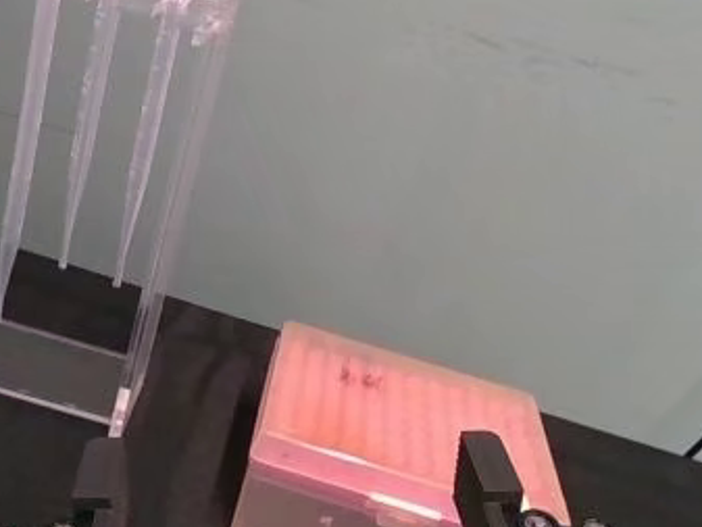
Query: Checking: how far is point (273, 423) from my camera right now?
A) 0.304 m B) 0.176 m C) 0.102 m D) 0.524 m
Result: A
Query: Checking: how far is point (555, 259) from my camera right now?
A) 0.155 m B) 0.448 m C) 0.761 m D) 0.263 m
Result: C
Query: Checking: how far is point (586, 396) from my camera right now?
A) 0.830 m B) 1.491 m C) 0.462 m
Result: A
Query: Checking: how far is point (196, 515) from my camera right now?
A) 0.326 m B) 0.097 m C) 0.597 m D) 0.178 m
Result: A
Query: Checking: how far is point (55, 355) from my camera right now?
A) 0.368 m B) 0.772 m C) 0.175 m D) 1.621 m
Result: A
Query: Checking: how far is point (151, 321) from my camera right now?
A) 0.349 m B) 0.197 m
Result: A
